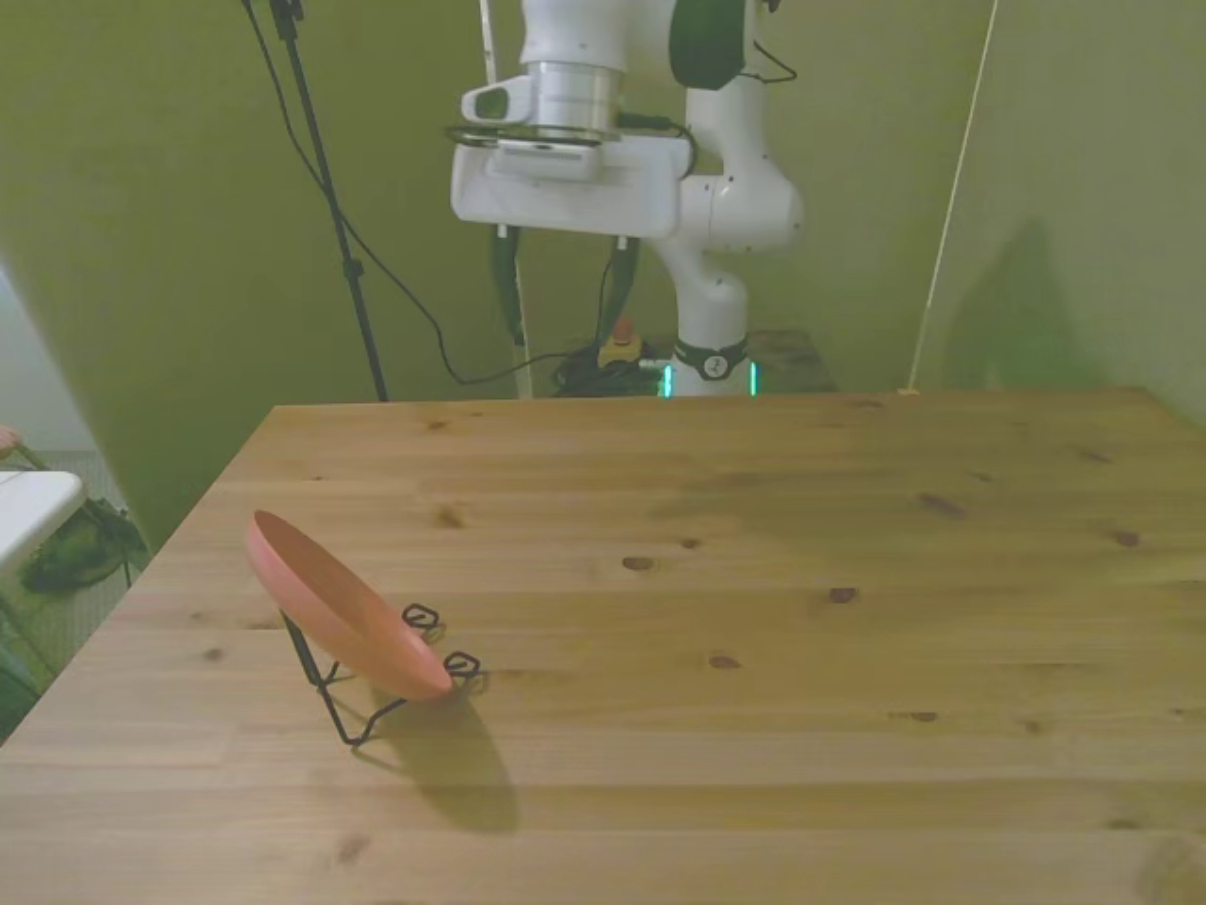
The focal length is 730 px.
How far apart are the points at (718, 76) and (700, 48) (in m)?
0.035
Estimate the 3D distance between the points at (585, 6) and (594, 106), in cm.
6.8
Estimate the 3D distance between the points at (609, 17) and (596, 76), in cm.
4.2
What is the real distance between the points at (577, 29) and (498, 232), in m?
0.173
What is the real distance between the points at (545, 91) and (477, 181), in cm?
10.0
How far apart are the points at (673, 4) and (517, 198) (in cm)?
19.9
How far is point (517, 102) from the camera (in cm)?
58.2
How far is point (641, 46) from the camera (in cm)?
61.9
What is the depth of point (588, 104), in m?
0.571
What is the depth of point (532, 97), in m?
0.575
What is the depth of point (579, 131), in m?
0.587
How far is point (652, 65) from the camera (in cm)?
63.1
